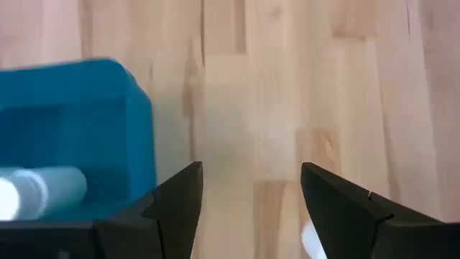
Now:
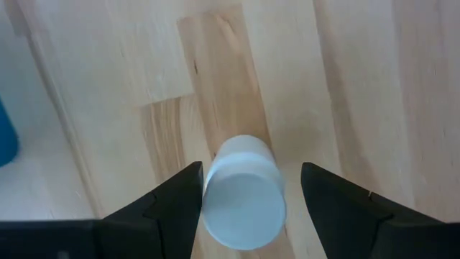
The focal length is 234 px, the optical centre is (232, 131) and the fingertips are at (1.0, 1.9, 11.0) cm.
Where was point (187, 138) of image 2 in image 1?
[284, 215]
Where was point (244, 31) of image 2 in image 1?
[338, 147]
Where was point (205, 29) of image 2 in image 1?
[313, 140]
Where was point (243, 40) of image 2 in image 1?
[336, 153]
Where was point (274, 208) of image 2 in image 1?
out of view
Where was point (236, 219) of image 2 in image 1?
out of view
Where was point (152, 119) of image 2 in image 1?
[261, 196]
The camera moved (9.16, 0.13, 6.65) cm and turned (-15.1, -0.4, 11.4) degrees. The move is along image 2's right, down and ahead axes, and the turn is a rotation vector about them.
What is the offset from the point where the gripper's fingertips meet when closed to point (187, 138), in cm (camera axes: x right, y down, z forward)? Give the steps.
Match in image 1: (284, 215)
Lens distortion: small
Without the rotation = (284, 215) rotated by (15.1, 0.4, -11.4) degrees = (292, 139)
Parallax in x = 292 - 187 = 105 px
Pixels from centre = 292 - 232 = 60 px
Depth = (focal length * move right - pixels from centre * move ahead) / parallax = (234 * 9.16 - 60 * 6.65) / 105 = (2143.44 - 399) / 105 = 1744.44 / 105 = 16.6 cm
Right of the camera = (x - centre x) * depth / focal length = (187 - 232) * 16.6 / 234 = -3.2 cm
Down from the camera = (y - centre y) * depth / focal length = (138 - 131) * 16.6 / 234 = 0.5 cm
Offset = (right, down, depth) - fingertips = (-3.2, 0.5, 16.6) - (1.0, 1.9, 11.0) = (-4.2, -1.4, 5.6) cm
Is that point where the fingertips would close? no
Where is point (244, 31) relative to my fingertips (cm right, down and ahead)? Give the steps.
Match in image 1: (338, 147)
Lens distortion: small
Without the rotation = (338, 147) rotated by (15.1, 0.4, -11.4) degrees = (338, 63)
Parallax in x = 338 - 244 = 94 px
Pixels from centre = 338 - 232 = 106 px
Depth = (focal length * move right - pixels from centre * move ahead) / parallax = (234 * 9.16 - 106 * 6.65) / 94 = (2143.44 - 704.9) / 94 = 1438.54 / 94 = 15.3 cm
Right of the camera = (x - centre x) * depth / focal length = (244 - 232) * 15.3 / 234 = 0.8 cm
Down from the camera = (y - centre y) * depth / focal length = (31 - 131) * 15.3 / 234 = -6.5 cm
Offset = (right, down, depth) - fingertips = (0.8, -6.5, 15.3) - (1.0, 1.9, 11.0) = (-0.2, -8.4, 4.3) cm
Is that point where the fingertips would close? no
